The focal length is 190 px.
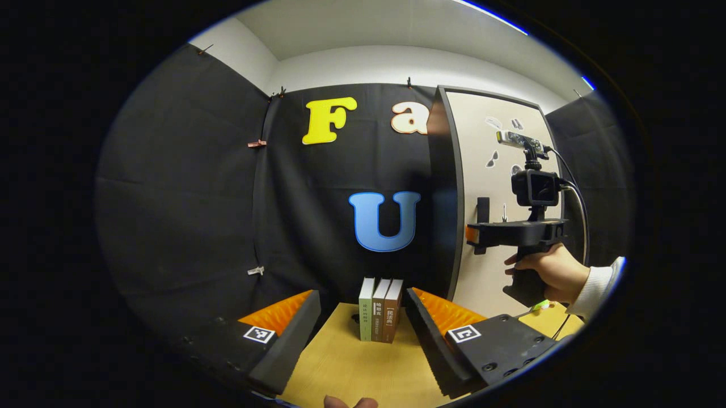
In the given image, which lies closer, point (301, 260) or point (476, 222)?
point (476, 222)

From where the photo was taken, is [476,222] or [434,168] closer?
[476,222]

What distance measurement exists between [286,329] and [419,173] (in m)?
0.825

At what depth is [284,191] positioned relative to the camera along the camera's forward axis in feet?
2.617

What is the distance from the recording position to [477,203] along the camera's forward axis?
34.2 centimetres

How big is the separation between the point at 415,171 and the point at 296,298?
2.582 feet

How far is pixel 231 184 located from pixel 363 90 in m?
0.859

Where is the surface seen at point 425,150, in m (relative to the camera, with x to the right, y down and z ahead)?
(0.301, -0.306, 0.787)

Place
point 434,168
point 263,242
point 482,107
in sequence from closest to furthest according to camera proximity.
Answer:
1. point 482,107
2. point 434,168
3. point 263,242

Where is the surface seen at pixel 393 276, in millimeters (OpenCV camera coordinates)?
(157, 386, 816)

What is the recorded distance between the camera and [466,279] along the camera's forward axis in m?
0.373

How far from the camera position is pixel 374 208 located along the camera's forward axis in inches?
32.29

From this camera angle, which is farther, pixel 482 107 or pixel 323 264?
pixel 323 264

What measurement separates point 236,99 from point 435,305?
3.317 ft

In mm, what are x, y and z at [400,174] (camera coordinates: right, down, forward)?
(179, -172, 808)

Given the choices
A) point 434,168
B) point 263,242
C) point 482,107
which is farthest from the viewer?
point 263,242

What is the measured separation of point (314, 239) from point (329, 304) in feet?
1.392

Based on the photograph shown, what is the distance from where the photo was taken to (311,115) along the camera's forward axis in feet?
2.677

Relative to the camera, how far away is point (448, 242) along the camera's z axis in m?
0.449

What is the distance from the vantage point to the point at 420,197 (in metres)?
0.798

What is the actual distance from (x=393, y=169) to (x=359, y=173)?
0.156m

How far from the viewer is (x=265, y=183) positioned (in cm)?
79.2

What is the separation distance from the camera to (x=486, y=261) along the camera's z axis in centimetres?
35.6
